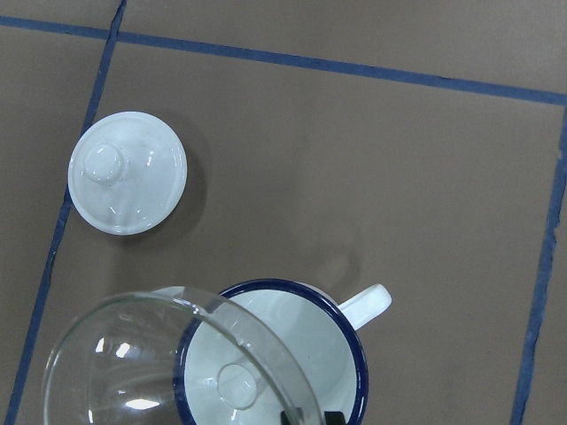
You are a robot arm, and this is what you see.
Q1. i need the depth for the spot at pixel (163, 72)
Report lengths in millimeters. Answer in a sentence.
A1. It's roughly 375 mm from the lens.

Q2. Which is the more faraway one, the spot at pixel (9, 204) or the spot at pixel (532, 324)? Answer in a sentence.
A2. It would be the spot at pixel (9, 204).

Q3. How far into the scene is the spot at pixel (400, 160), counting from the camera? Report lengths in millimeters. Answer in a sentence.
A3. The depth is 331 mm.

Q4. I'm wondering how far the spot at pixel (163, 72) is from the spot at pixel (400, 160). Report lengths in millimeters. Tell me briefly.
A4. Somewhere around 225 mm.

Q5. 300 mm — is the spot at pixel (298, 403) closer than that to the camera?
A5. Yes.

Q6. Estimate the distance between the camera and the spot at pixel (456, 144). Report lengths in millimeters. Tell me briefly.
A6. Depth: 325 mm.

Q7. Depth reading at the spot at pixel (396, 373)? Report lengths in millimeters. Tell me briefly.
A7. 315 mm or so.

